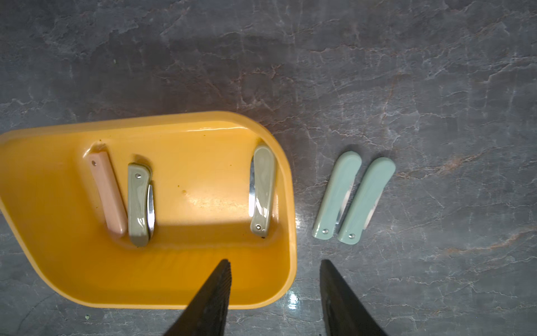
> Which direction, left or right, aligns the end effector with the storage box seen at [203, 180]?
Left, no doubt.
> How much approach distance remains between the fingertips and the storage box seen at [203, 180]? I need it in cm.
Close to 11.5 cm.
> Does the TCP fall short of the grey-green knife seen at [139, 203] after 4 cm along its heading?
yes
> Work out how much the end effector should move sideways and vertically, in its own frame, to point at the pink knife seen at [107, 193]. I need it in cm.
The alignment correction needed for the pink knife seen at [107, 193] in the gripper frame is 18.6 cm to the left and 3.5 cm down.
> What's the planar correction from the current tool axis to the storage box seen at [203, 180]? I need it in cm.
The alignment correction needed for the storage box seen at [203, 180] in the end effector's frame is 7.7 cm to the left and 2.1 cm down.
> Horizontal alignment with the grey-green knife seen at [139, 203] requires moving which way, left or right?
That's left.
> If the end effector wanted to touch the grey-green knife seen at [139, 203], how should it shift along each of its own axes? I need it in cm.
It's 15.1 cm to the left, 4.5 cm down and 10.7 cm forward.
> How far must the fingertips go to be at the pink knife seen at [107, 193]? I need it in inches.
I estimate 8.6 in.
